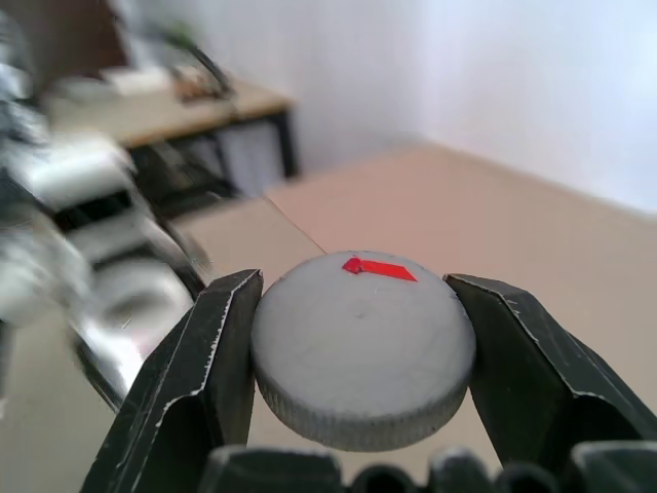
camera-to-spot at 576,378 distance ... 60 mm
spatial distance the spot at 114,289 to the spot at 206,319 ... 138 mm
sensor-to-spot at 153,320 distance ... 186 mm
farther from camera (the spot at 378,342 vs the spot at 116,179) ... the spot at 116,179
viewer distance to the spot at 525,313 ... 71 mm
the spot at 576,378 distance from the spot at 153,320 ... 172 mm
